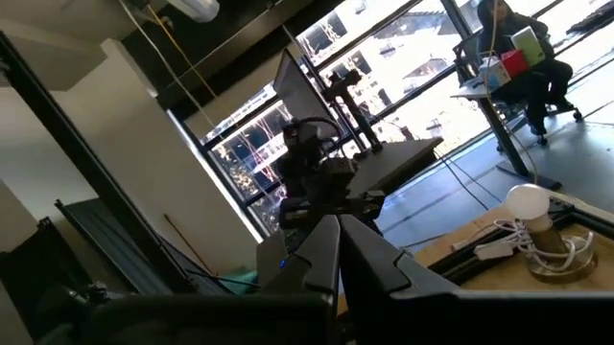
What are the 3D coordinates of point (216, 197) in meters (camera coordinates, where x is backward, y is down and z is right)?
(-3.583, 0.300, -1.116)

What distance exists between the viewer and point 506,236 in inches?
24.45

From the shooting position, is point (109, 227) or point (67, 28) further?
point (67, 28)

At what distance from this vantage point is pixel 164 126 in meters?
3.439

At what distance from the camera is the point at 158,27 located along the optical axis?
123.88 inches

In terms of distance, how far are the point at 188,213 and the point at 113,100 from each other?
1.475m

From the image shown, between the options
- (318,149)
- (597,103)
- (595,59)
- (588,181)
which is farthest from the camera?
(595,59)

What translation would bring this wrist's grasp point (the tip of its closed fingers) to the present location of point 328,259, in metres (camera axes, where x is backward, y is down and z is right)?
(0.038, 0.001, -0.007)

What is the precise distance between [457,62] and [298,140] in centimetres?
290.3

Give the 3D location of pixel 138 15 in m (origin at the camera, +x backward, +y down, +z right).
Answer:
(-2.878, -1.462, -1.634)

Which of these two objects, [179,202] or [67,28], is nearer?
[67,28]

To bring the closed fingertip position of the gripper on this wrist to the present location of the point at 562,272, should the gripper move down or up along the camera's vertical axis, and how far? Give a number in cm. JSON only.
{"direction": "down", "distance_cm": 13.7}

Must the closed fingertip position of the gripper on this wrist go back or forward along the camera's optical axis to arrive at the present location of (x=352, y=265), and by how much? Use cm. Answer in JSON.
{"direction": "back", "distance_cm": 2.8}

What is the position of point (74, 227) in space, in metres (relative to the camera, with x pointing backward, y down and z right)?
(-2.335, 0.424, -1.815)

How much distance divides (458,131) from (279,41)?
7.245 feet

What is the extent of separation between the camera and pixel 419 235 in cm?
255.1

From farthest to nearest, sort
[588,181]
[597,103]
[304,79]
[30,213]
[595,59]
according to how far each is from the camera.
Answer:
[595,59], [597,103], [30,213], [588,181], [304,79]

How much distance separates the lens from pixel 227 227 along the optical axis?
11.915 feet

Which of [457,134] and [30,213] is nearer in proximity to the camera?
[30,213]

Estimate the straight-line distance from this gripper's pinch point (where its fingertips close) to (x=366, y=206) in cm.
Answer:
42.8

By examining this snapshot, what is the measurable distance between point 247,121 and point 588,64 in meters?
3.628

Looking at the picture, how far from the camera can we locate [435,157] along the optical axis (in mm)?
1023

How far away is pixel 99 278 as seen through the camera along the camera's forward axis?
7.845ft

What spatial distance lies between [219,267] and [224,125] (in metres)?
1.679

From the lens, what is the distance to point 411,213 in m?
3.000

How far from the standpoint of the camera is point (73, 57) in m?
2.963

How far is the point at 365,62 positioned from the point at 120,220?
10.734 feet
